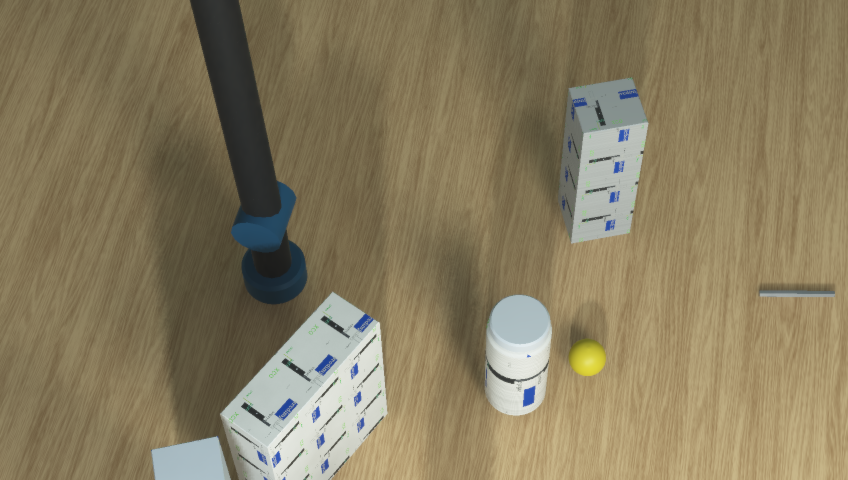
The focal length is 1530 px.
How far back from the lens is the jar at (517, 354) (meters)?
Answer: about 1.49 m
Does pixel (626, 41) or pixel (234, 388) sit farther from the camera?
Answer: pixel (626, 41)
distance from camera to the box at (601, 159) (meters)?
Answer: about 1.59 m
